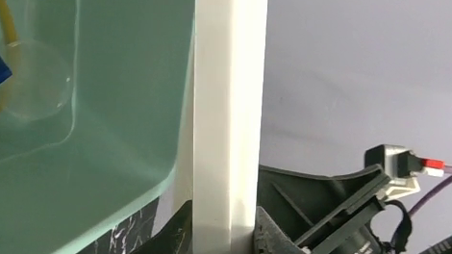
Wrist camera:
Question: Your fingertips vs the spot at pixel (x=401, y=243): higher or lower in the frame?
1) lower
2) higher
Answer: 2) higher

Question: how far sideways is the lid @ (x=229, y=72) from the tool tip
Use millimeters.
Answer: right 2 millimetres

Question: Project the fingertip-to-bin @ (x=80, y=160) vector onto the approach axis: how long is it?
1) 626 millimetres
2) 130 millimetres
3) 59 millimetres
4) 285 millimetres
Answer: 2) 130 millimetres

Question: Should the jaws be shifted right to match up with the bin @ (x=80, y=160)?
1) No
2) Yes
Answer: 1) No

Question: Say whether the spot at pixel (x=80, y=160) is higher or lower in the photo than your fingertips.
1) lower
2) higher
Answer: 2) higher

